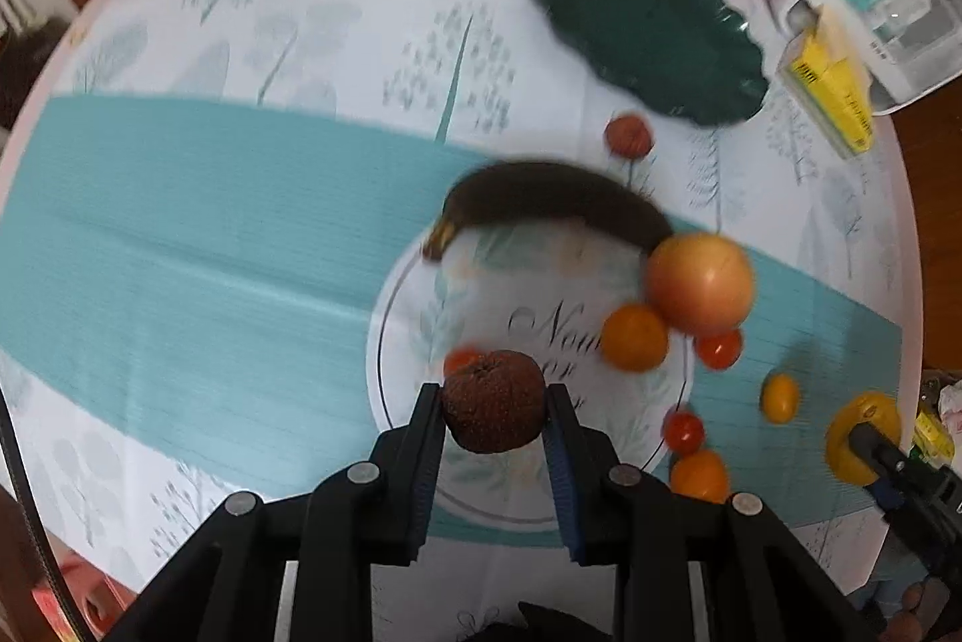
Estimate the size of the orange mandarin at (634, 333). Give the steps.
Real size: about 3.9 cm
Opposite edges: (634, 302), (634, 372)
Apparent size = 372 - 302 = 70 px
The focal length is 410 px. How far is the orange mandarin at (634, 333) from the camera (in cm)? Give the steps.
Distance = focal length * real size / apparent size = 410 * 3.9 / 70 = 22.8 cm
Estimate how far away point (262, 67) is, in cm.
22.1
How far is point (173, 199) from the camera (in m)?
0.200
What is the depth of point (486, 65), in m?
0.250
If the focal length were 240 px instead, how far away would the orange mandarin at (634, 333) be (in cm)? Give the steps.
Distance = focal length * real size / apparent size = 240 * 3.9 / 70 = 13.4 cm
